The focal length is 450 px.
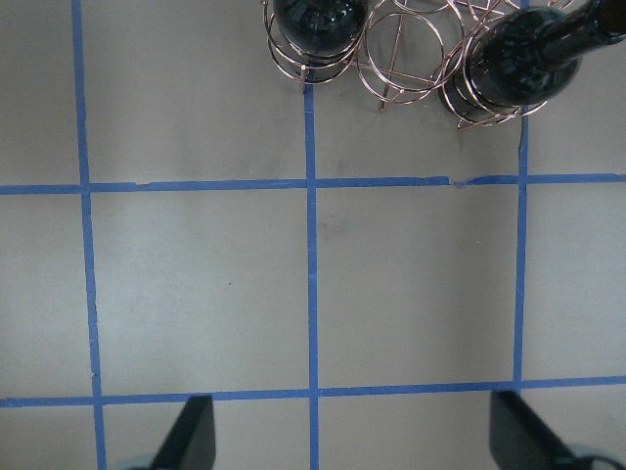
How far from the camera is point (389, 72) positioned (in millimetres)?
483

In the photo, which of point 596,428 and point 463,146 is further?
point 596,428

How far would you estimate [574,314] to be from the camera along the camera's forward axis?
1.712ft

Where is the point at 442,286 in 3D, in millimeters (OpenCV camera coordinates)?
(140, 61, 512)

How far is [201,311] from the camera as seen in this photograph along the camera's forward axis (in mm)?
504

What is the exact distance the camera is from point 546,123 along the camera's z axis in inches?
19.64

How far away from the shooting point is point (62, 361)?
0.50 m

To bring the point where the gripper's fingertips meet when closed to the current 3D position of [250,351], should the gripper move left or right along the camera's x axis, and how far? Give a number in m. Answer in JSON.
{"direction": "left", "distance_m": 0.087}

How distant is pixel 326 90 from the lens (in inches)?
19.12

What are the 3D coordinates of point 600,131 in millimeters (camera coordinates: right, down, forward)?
(314, -112, 502)

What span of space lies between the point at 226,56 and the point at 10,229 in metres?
0.30

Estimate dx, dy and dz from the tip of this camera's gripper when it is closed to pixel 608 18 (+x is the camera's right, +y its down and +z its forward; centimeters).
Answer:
(14.6, -17.6, 8.3)

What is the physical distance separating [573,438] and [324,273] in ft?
1.18

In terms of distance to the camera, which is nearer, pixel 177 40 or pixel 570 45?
pixel 570 45

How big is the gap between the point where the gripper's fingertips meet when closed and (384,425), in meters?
0.41

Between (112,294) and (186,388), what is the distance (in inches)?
5.25

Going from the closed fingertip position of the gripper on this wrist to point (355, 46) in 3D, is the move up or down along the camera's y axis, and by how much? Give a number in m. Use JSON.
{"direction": "up", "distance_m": 0.213}

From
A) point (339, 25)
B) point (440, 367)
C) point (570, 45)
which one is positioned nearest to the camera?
point (570, 45)

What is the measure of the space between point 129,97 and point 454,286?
0.41m

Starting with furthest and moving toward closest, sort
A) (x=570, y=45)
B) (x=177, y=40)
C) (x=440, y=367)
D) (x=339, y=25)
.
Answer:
(x=440, y=367)
(x=177, y=40)
(x=339, y=25)
(x=570, y=45)

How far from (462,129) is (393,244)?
0.14 m

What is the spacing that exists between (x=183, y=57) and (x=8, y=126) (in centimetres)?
20.0

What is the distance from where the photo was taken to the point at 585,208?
1.672 feet

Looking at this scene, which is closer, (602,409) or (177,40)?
(177,40)

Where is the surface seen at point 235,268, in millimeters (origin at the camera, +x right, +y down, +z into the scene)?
(-92, 41, 500)

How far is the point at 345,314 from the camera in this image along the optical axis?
1.675 feet

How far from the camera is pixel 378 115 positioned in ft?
1.61
